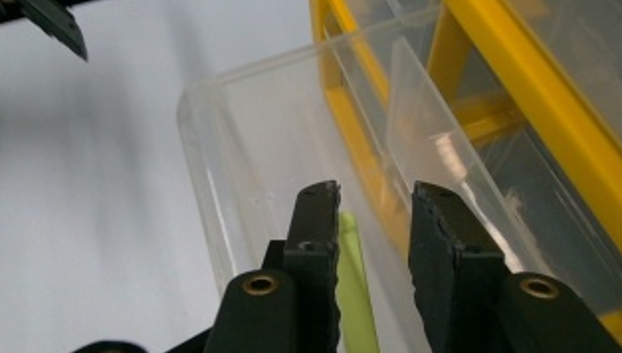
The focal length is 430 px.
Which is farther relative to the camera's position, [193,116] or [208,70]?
[208,70]

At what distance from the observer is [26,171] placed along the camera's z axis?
1.198ft

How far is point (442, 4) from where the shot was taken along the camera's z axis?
0.144 metres

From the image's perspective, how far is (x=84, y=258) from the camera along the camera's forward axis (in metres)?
0.326

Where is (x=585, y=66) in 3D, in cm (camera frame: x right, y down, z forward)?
(6.7, -2.7, 10.2)

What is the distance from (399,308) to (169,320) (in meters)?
0.159

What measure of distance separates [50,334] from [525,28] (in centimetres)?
33.6

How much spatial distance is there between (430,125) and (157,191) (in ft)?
0.857

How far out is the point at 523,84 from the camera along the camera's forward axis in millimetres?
112

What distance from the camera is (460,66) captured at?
177mm

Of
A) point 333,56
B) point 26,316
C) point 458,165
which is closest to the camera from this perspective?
point 458,165

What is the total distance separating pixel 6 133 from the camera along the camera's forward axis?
0.384 metres

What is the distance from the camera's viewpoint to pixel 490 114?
0.216 m

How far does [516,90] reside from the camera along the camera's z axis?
0.115m

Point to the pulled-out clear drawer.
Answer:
(240,133)

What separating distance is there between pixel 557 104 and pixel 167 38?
0.397 meters

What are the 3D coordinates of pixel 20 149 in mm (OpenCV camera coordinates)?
(-245, -22, 375)

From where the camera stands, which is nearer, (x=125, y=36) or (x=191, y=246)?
(x=191, y=246)
